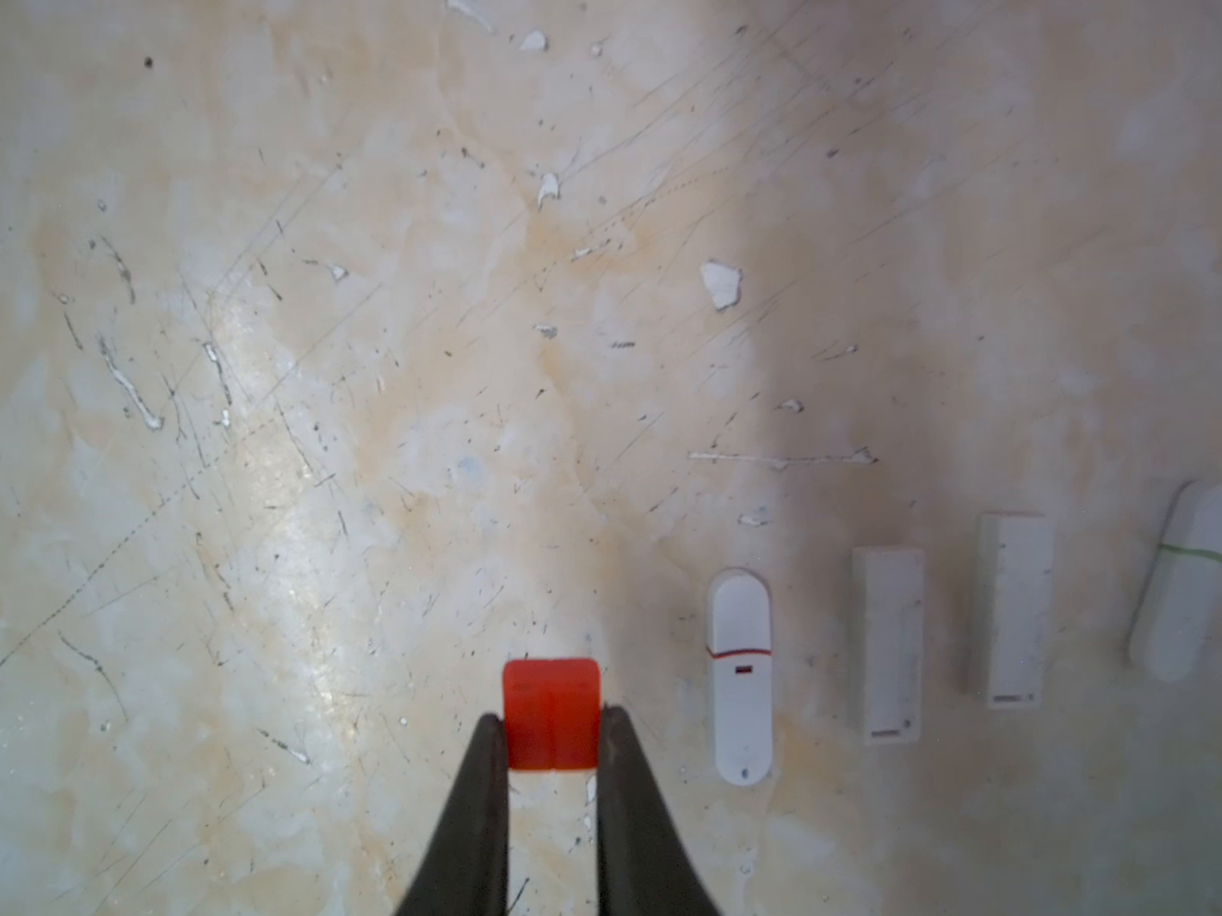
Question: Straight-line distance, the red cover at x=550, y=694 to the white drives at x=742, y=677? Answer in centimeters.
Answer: They're about 8.8 centimeters apart.

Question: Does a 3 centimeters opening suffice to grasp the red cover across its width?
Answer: yes

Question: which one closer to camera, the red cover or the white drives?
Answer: The red cover is nearer the lens.

